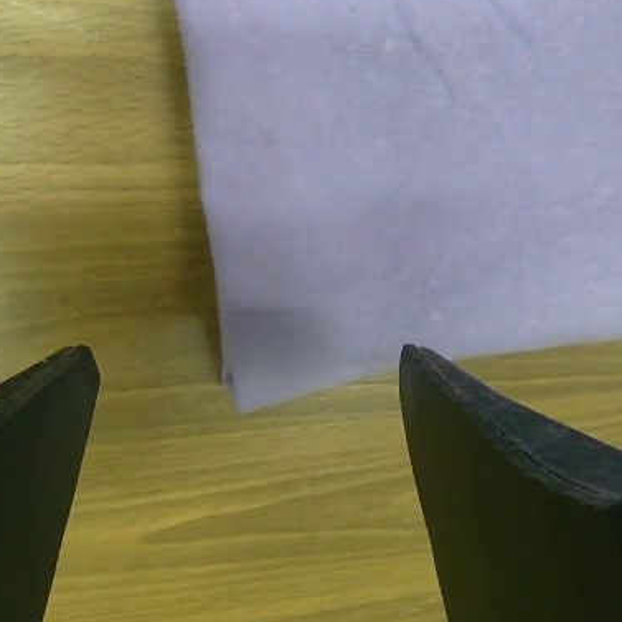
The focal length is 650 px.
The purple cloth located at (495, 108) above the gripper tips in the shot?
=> yes
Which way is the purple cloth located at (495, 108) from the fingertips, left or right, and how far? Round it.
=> right by 7cm
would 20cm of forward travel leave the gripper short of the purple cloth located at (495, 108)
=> no
